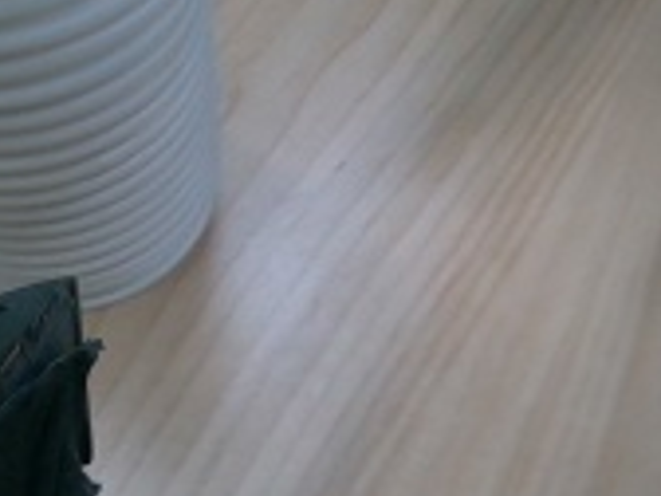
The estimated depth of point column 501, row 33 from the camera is 24.4 centimetres.
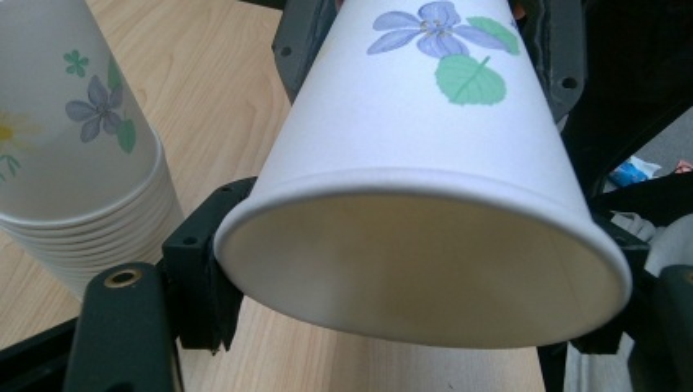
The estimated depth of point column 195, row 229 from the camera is 6.9 centimetres.
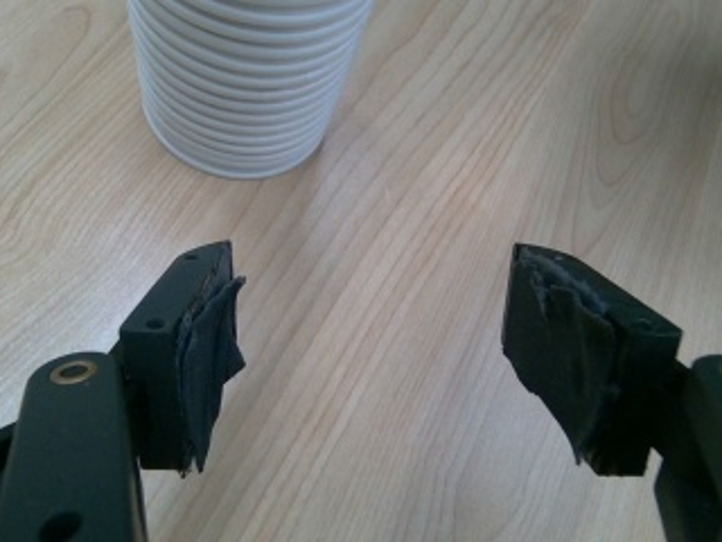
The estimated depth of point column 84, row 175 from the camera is 16.1 centimetres.
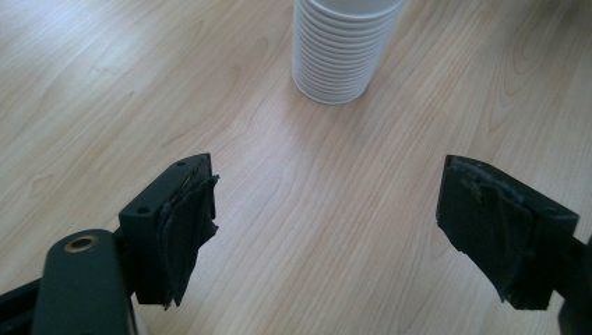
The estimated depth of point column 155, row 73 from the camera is 27.3 centimetres.
